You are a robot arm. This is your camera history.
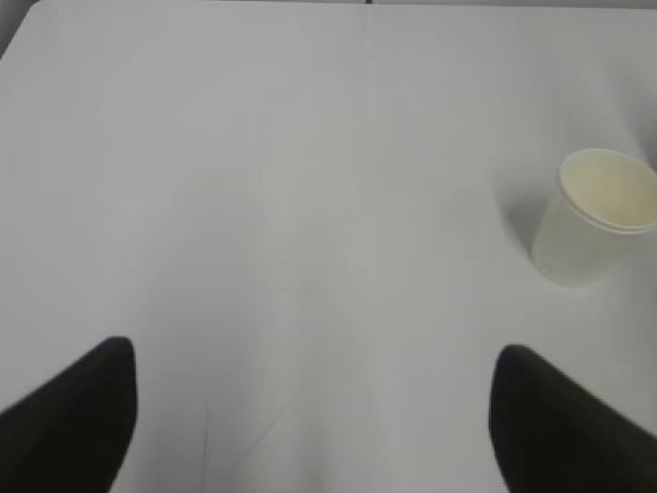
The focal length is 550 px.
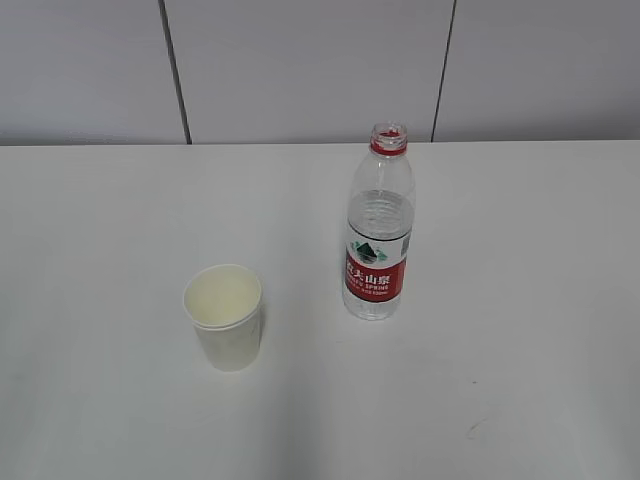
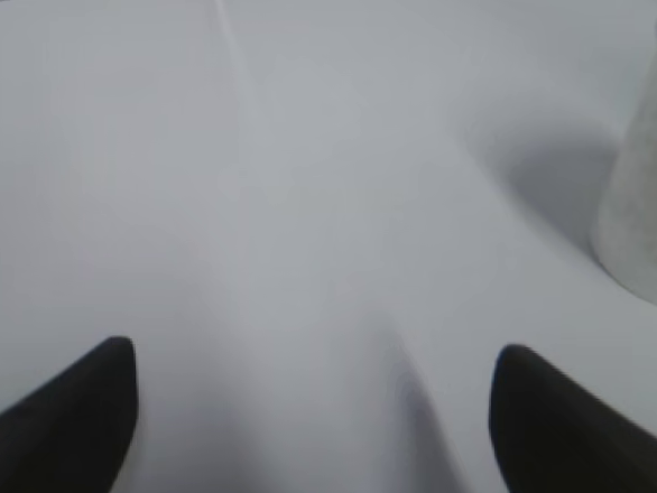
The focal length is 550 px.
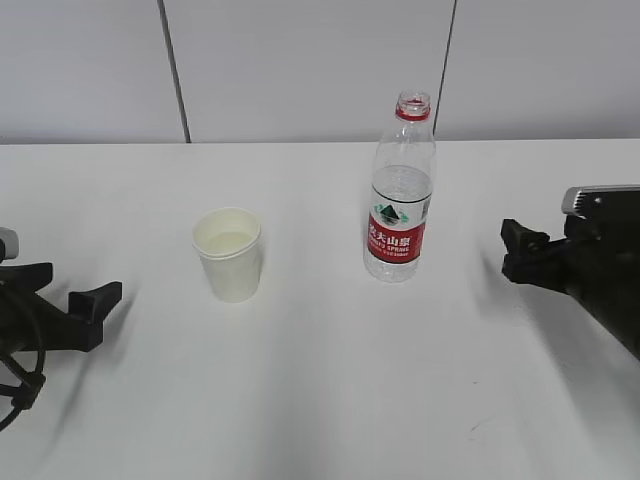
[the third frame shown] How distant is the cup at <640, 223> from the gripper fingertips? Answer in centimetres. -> 11.6
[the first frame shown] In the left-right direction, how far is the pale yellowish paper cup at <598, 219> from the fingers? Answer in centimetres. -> right: 17.8
